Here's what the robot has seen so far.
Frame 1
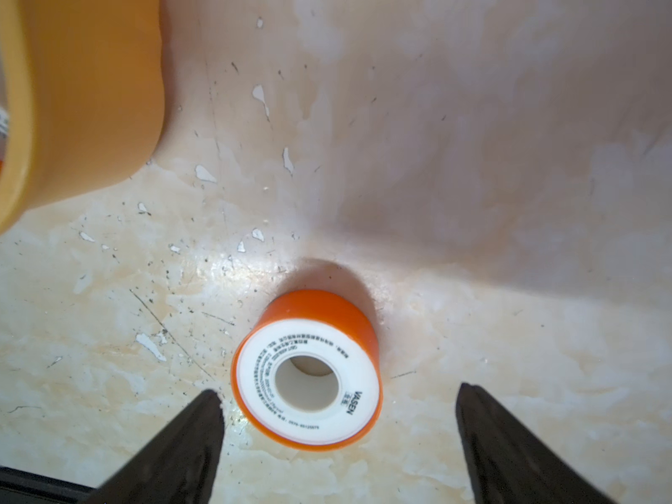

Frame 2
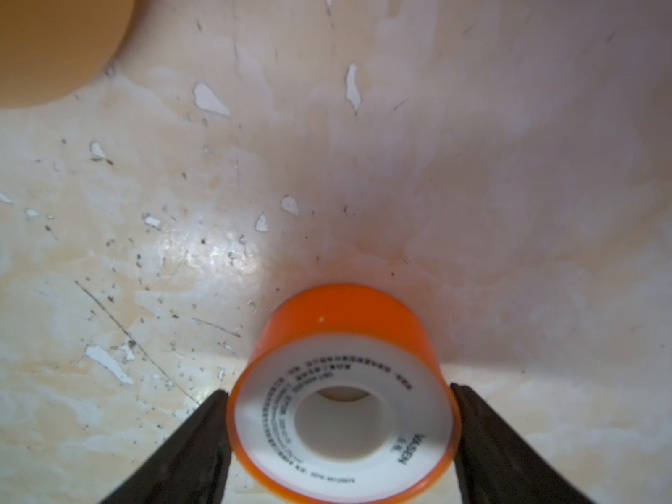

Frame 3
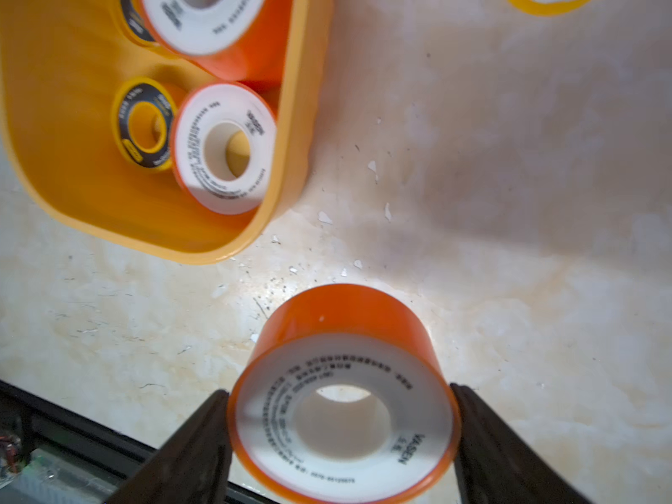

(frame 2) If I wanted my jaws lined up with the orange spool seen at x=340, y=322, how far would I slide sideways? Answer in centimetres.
0.1 centimetres to the left
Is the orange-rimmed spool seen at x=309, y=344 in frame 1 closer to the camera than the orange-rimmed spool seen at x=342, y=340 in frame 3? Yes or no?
no
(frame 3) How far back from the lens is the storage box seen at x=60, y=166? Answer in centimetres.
16.6 centimetres
